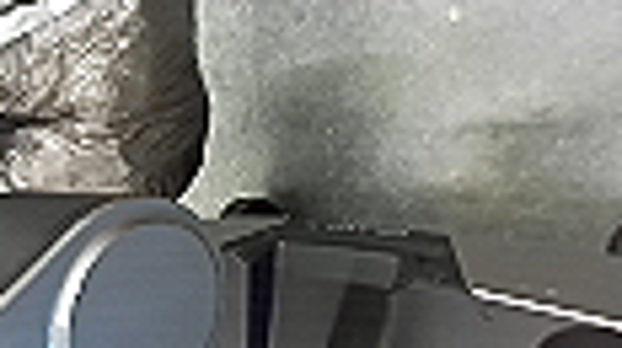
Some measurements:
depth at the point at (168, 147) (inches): 22.7
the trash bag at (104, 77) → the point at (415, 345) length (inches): 16.2
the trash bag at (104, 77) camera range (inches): 20.0
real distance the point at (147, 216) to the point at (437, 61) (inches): 19.9
